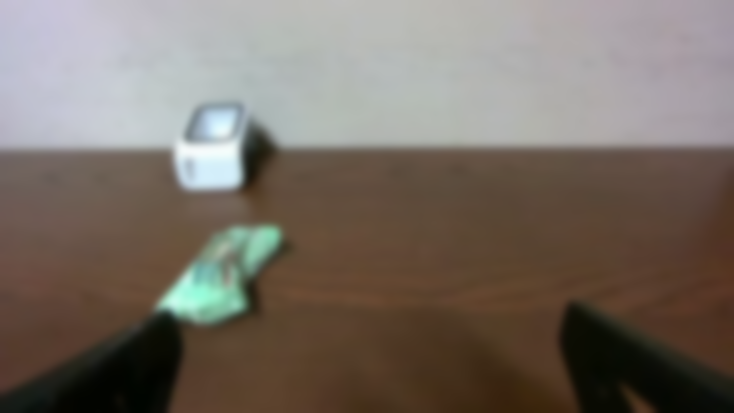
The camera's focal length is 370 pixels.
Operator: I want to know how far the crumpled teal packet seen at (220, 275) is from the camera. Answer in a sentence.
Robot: I'd estimate 12.0 inches.
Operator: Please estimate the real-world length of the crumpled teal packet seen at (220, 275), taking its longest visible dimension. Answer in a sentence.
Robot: I'd put the crumpled teal packet seen at (220, 275) at 4.2 inches.
